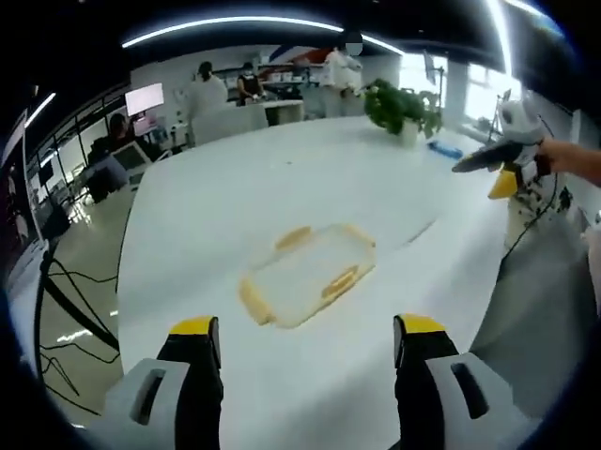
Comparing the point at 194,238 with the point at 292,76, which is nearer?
the point at 194,238

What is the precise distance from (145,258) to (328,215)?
378 millimetres

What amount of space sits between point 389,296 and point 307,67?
5361mm

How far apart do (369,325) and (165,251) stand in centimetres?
36.5

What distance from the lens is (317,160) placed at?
1.929 ft

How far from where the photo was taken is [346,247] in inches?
12.12

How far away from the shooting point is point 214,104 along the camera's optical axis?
172.3cm

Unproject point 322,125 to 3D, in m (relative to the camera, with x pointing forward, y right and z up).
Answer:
(1.044, 0.094, 0.575)

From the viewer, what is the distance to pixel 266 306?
23.4 centimetres

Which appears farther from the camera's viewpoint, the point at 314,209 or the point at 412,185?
the point at 412,185

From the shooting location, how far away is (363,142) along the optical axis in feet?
2.464

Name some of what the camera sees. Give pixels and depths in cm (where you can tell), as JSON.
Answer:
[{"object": "potted green plant", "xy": [402, 108], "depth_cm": 63.0}, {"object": "clear rectangular plastic food container", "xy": [306, 275]}, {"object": "long white table", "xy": [282, 187], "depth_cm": 46.2}]

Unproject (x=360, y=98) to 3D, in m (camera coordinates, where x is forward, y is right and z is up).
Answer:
(1.300, 0.424, 0.994)

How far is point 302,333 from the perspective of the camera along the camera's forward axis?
20.5 centimetres

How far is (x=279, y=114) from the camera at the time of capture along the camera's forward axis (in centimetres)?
319.7

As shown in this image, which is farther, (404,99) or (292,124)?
(292,124)

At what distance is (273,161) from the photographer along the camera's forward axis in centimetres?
60.3

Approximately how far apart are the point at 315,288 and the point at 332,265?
4.6 centimetres
